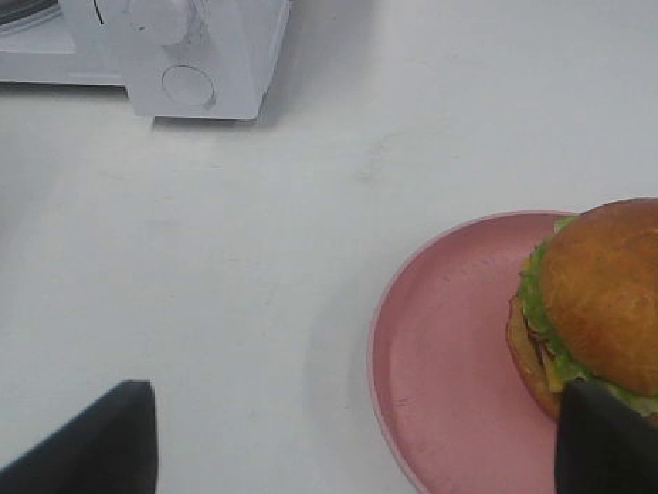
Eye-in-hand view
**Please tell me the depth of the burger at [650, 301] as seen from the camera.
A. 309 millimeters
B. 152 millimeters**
A

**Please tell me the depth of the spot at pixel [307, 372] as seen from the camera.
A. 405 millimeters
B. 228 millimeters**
A

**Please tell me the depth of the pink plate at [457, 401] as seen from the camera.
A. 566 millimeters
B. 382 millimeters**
B

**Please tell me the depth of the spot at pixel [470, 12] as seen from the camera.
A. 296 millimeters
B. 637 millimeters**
B

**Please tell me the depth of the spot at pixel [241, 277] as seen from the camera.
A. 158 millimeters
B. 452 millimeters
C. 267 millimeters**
B

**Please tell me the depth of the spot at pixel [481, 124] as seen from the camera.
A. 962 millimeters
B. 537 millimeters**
B

